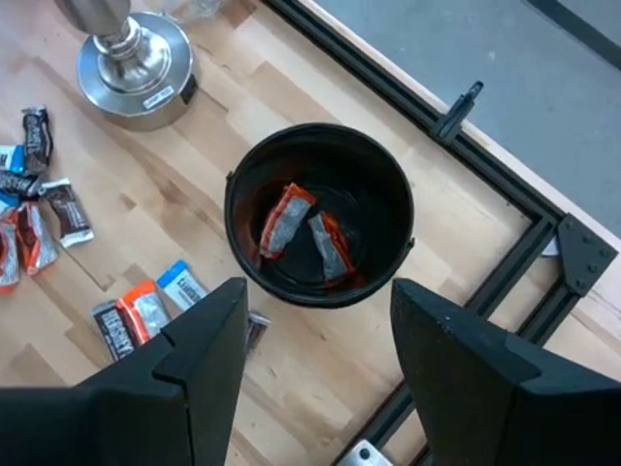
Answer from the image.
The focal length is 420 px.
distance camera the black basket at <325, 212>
43.7 cm
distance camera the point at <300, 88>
47.9 cm
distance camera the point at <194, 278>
43.1 cm
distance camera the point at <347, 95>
47.9 cm
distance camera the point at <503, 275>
42.7 cm
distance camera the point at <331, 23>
48.6 cm
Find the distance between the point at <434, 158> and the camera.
46.7 cm
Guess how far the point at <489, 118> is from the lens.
137.3 cm
